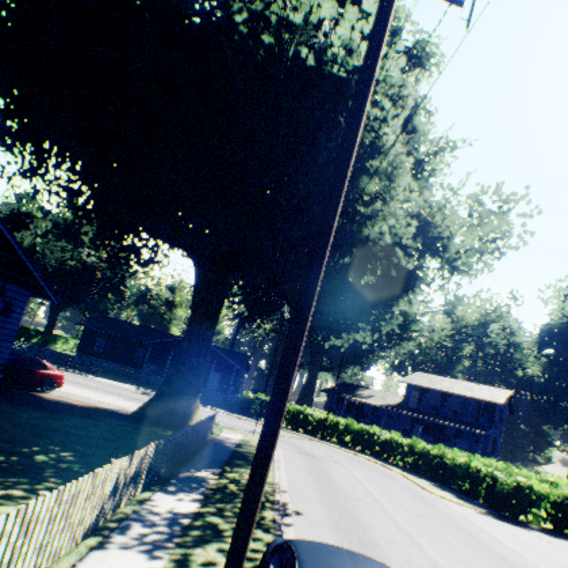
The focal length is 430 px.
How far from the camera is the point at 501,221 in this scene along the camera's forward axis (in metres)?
21.8

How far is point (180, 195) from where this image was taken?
1573cm

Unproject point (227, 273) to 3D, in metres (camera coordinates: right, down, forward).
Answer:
(-3.03, -0.41, 23.83)

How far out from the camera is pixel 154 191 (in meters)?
15.9

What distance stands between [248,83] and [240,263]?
7.62m

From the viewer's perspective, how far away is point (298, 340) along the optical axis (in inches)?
191

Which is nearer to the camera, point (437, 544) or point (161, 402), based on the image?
point (437, 544)

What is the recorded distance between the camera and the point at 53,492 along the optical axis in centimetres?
546

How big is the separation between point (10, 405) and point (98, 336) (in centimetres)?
3974

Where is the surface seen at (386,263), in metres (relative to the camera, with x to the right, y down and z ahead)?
(4.53, -0.82, 19.37)

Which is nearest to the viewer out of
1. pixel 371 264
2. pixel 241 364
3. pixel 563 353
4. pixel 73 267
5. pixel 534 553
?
pixel 534 553

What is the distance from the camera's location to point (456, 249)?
23685 mm

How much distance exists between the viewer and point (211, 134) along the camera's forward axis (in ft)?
56.8

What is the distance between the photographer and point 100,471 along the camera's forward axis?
23.0 feet

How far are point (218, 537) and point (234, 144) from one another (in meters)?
12.4

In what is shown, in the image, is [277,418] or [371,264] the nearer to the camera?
[277,418]

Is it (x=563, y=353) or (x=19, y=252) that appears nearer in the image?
(x=19, y=252)

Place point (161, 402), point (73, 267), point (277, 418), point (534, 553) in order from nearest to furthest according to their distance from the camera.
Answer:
point (277, 418) → point (534, 553) → point (161, 402) → point (73, 267)

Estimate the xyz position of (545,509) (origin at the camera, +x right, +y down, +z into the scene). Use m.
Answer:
(13.83, 11.90, 21.19)

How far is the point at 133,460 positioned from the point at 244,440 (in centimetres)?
1527

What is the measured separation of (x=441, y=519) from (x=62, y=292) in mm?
61058

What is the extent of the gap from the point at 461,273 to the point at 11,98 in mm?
25220

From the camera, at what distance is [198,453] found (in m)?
16.3
